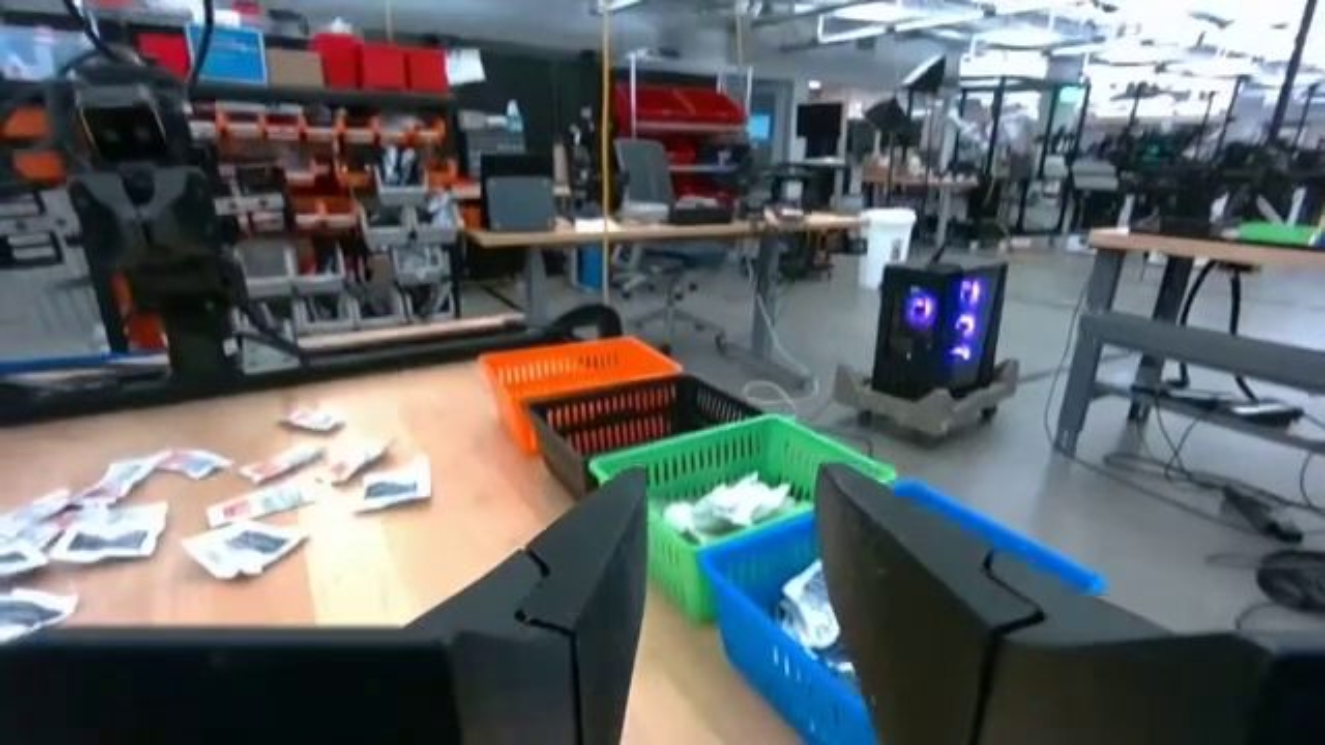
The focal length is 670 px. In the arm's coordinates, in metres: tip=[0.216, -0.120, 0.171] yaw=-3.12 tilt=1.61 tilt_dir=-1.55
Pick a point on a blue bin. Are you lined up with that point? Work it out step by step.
Blue bin: at (752, 565)
Spot straight below the gripper: below the image
Offset right in the image ≈ 0.034 m
Offset up in the image ≈ 0.185 m
Image right, in the arm's axes = (cos(yaw), sin(yaw)) = (cos(-3.12), sin(-3.12)) = (-1.000, -0.022)
Image up, in the arm's axes = (-sin(yaw), cos(yaw)) = (0.022, -1.000)
Move = offset right · image right + offset up · image up = 0.034 · (-1.000, -0.022) + 0.185 · (0.022, -1.000) = (-0.030, -0.186) m
Goal = tip + move = (0.216, -0.120) + (-0.030, -0.186) = (0.186, -0.306) m
Distance to move = √((-0.030)² + (-0.186)²) = 0.188 m
Lined up (within 0.02 m)? 0.188 ≥ 0.02, so no
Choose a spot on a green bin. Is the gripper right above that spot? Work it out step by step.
Green bin: at (767, 445)
Spot straight below the gripper: below the image
Offset right in the image ≈ 0.063 m
Offset up in the image ≈ 0.337 m
Image right, in the arm's axes = (cos(yaw), sin(yaw)) = (cos(-3.12), sin(-3.12)) = (-1.000, -0.022)
Image up, in the arm's axes = (-sin(yaw), cos(yaw)) = (0.022, -1.000)
Move = offset right · image right + offset up · image up = 0.063 · (-1.000, -0.022) + 0.337 · (0.022, -1.000) = (-0.056, -0.338) m
Goal = tip + move = (0.216, -0.120) + (-0.056, -0.338) = (0.160, -0.458) m
Distance to move = √((-0.056)² + (-0.338)²) = 0.343 m
Lined up (within 0.02 m)? 0.343 ≥ 0.02, so no
